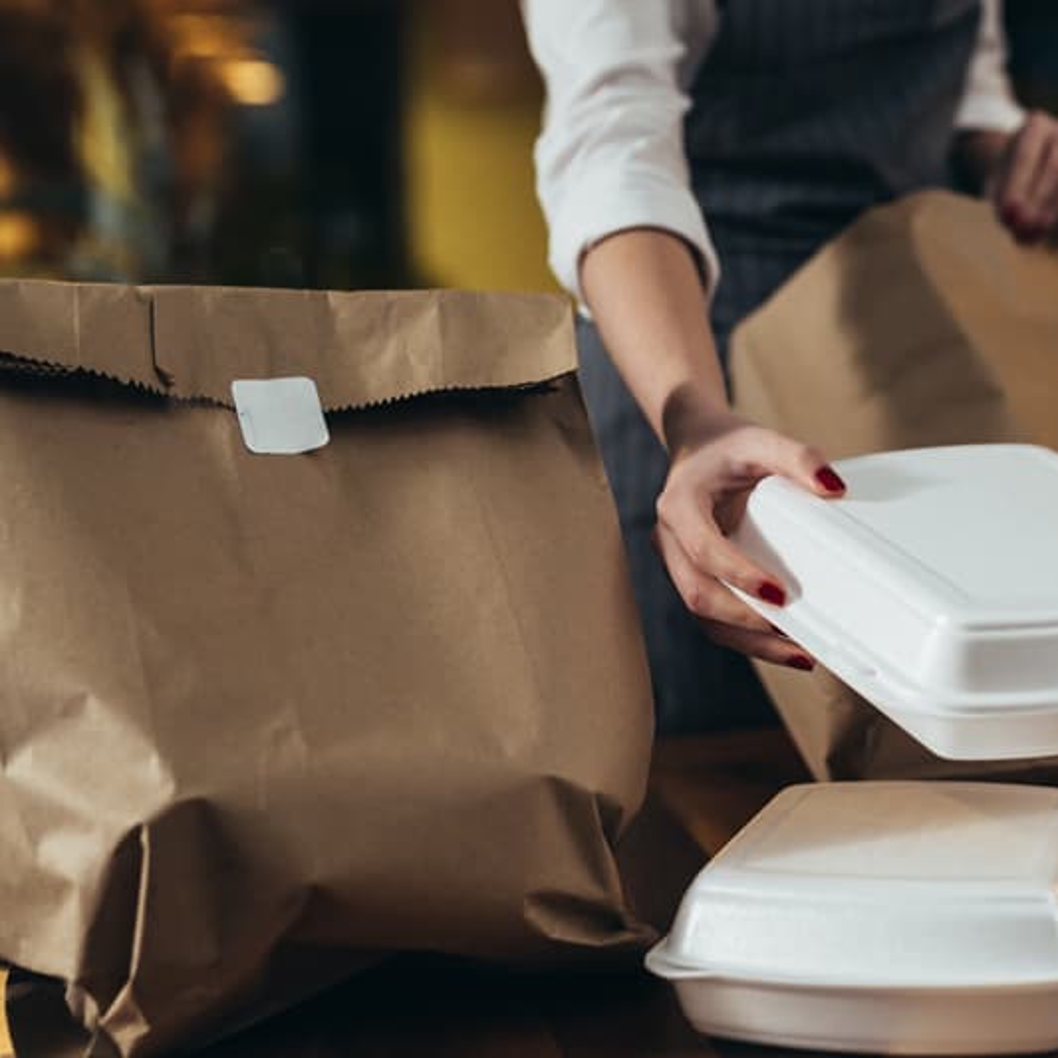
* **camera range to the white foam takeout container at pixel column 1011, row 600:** 1.133 m.
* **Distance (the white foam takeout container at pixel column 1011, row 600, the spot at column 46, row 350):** 0.407 m.
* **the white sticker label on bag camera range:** 1.175 m.
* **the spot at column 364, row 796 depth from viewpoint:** 1.109 m.
